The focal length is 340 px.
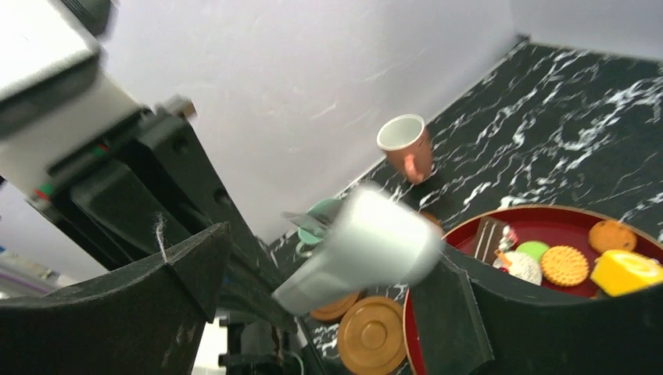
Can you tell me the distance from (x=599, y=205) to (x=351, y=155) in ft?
1.418

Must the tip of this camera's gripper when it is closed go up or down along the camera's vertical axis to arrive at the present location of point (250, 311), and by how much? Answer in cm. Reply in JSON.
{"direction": "down", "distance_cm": 4.6}

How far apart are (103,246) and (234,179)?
1.630 feet

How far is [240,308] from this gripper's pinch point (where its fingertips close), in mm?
69

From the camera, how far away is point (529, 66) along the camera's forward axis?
66.9 centimetres

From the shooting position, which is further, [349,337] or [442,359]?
[349,337]

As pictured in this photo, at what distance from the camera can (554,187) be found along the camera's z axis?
0.484 metres

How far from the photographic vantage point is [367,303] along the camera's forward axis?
49.3 cm

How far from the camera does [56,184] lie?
12.4 centimetres

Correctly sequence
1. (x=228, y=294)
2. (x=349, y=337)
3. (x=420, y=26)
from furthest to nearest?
1. (x=420, y=26)
2. (x=349, y=337)
3. (x=228, y=294)

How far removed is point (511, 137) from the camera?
580mm

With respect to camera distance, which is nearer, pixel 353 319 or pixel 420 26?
pixel 353 319

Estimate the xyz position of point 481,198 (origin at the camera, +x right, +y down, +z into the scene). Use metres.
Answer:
(0.234, 0.012, 0.530)

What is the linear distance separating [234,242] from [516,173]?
498mm

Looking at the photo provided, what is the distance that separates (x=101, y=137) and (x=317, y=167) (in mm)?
569

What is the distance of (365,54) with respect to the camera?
62.9 cm

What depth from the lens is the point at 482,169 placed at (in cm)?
56.6

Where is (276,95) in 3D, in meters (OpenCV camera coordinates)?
(-0.098, -0.167, 0.594)

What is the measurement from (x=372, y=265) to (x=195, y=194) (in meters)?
0.098

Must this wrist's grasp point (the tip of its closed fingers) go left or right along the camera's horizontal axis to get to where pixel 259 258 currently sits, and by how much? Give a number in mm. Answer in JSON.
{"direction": "left", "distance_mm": 30}

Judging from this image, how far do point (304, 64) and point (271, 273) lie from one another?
489mm

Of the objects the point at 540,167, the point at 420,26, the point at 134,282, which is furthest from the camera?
the point at 420,26

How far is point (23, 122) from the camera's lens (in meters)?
0.114

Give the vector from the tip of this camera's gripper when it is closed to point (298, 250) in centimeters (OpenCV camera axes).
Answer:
(-5.0, 8.5, 43.4)

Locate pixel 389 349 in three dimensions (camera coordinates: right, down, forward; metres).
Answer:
(0.075, 0.206, 0.438)

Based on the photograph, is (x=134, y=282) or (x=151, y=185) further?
(x=151, y=185)

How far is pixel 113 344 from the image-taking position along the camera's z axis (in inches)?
2.69
